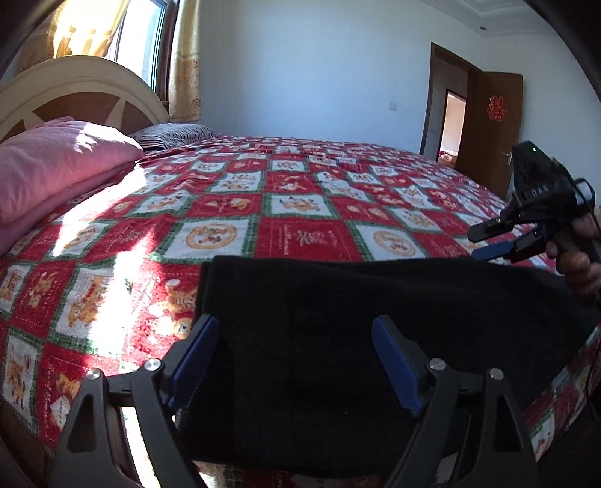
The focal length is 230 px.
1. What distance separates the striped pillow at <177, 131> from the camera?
946 millimetres.
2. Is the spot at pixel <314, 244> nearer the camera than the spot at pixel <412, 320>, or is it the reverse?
The spot at pixel <412, 320>.
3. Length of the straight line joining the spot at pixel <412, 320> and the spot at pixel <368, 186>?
406 millimetres.
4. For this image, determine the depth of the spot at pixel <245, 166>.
495 millimetres.
